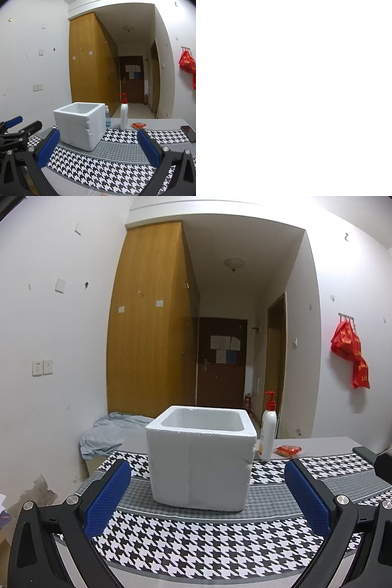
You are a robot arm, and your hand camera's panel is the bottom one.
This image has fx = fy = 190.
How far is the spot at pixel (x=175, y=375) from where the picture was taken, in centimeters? 189.3 centimeters
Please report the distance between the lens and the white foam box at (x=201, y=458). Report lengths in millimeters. 283 millimeters
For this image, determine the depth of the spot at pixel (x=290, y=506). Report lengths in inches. 11.4 inches
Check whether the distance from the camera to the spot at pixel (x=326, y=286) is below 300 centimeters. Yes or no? Yes
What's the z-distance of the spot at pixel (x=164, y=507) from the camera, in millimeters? 306 millimeters
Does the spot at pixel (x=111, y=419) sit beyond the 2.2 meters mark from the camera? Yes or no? No
